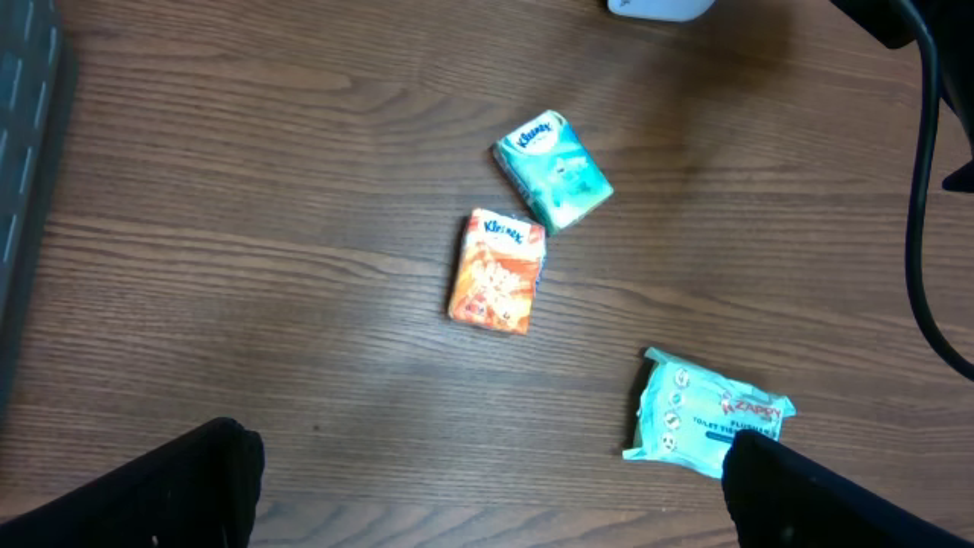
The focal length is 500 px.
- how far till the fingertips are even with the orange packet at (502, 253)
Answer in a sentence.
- Looking down the gripper's axis, the fingertips are behind the orange packet at (502, 253) by 22.2 cm.
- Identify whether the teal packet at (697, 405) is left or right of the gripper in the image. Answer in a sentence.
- In this image, the teal packet at (697, 405) sits on the gripper's right.
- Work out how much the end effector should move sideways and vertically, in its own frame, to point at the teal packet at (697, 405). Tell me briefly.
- It's 14.6 cm right and 16.1 cm down.
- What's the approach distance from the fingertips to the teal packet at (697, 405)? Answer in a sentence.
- Measured along the approach axis, the fingertips are short of the teal packet at (697, 405) by 19.9 cm.
